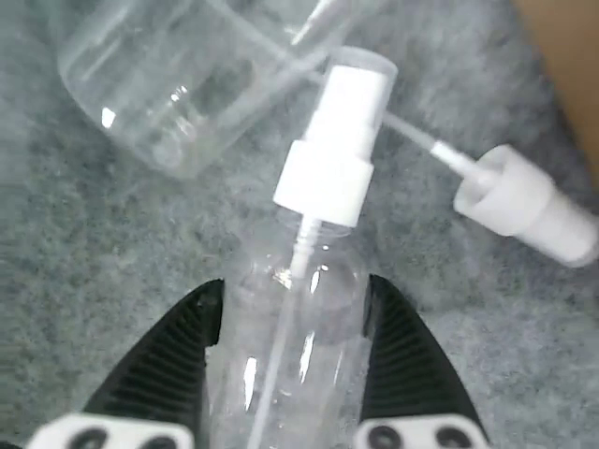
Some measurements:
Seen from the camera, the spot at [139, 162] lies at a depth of 5.3 inches.
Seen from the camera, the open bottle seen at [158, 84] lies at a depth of 5.0 inches.
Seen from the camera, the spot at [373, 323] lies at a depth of 4.7 inches.
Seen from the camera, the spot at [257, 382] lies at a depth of 5.2 inches.
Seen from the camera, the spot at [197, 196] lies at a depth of 5.5 inches.
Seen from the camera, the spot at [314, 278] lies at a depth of 5.0 inches.
